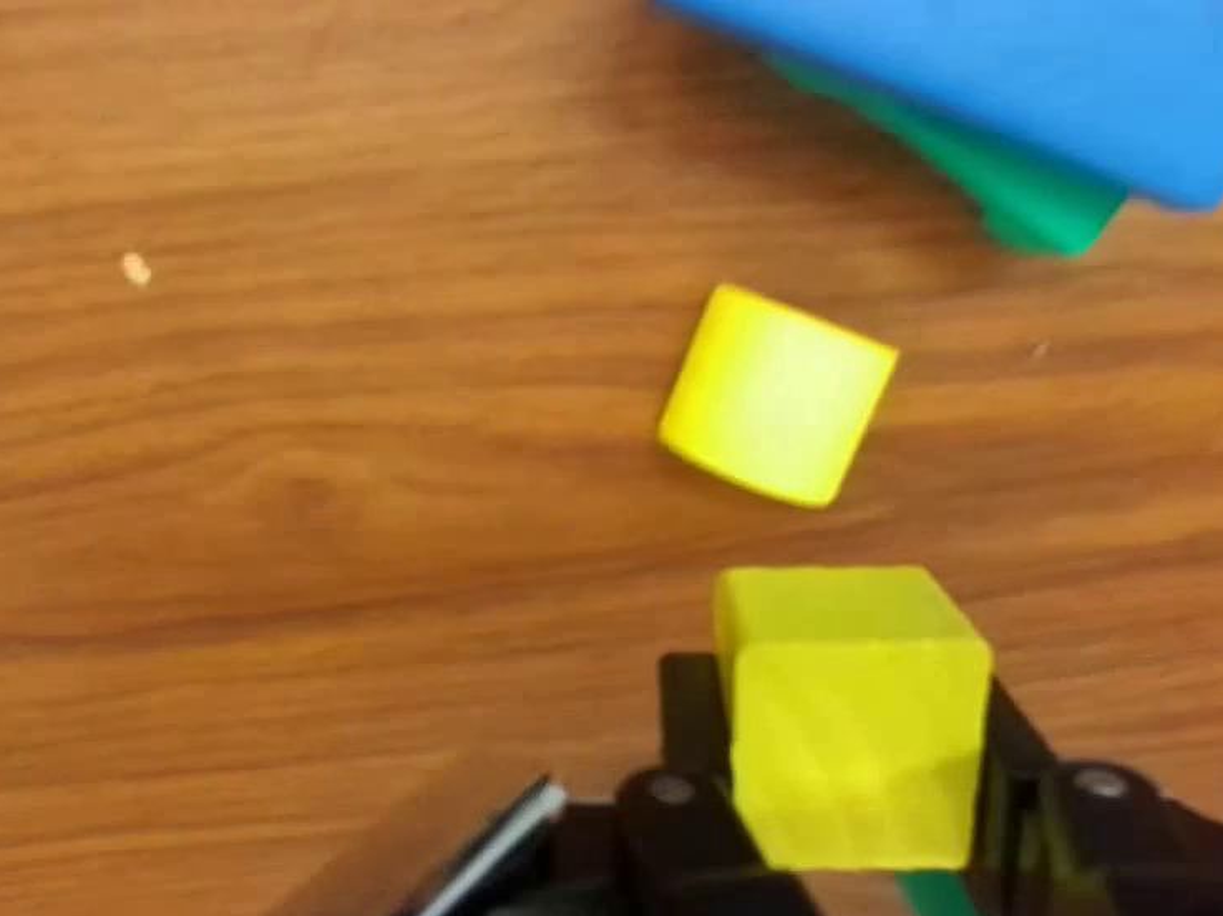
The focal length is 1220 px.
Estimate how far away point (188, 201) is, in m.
0.210
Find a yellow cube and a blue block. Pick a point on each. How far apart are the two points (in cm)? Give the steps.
Yellow cube: at (853, 652), depth ≈ 14.3 cm
Blue block: at (1127, 85), depth ≈ 16.2 cm
Offset in the image plane ≈ 8.5 cm
Depth offset = 16.2 - 14.3 = 1.9 cm
Straight-line distance = √(offset in the image plane² + depth offset²) = √(8.5² + 1.9²) = 8.7 cm
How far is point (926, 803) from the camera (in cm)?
14.8
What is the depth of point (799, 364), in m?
0.205
